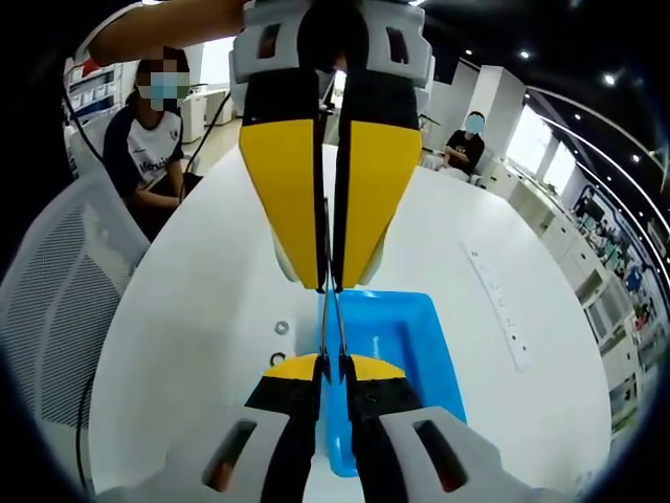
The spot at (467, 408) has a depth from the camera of 18.4cm.
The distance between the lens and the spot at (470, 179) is 184.0cm.
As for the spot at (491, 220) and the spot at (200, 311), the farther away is the spot at (491, 220).
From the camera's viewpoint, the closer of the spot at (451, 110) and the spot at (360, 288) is the spot at (360, 288).
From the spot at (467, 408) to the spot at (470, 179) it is 224.1cm.
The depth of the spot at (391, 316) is 24.8cm.
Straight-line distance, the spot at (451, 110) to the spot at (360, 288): 463.4cm.
